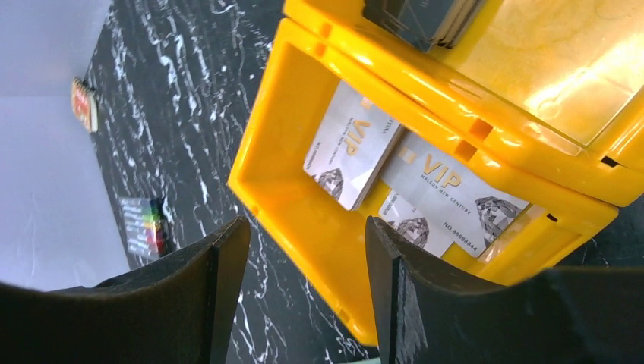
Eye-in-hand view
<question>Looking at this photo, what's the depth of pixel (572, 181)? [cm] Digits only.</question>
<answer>12.4</answer>
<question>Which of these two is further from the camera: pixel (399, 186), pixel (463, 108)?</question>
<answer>pixel (399, 186)</answer>
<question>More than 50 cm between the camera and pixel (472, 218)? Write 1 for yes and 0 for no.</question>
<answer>0</answer>
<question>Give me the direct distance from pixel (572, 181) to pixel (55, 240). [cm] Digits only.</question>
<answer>81.3</answer>
